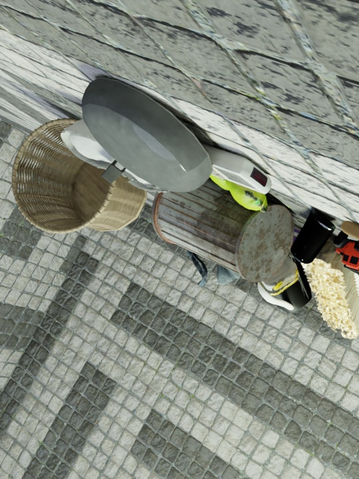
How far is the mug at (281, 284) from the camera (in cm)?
105.0
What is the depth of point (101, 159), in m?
0.923
